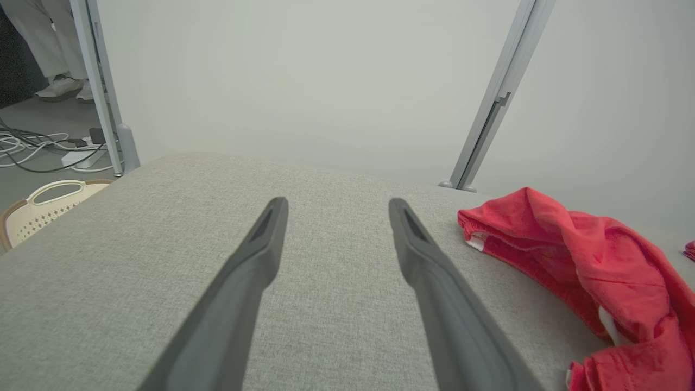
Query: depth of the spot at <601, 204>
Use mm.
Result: Roughly 740 millimeters.
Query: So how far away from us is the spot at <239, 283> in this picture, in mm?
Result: Roughly 68 millimeters.
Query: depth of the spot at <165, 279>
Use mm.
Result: Roughly 226 millimeters.
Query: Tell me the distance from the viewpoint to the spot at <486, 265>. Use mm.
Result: Roughly 287 millimeters.
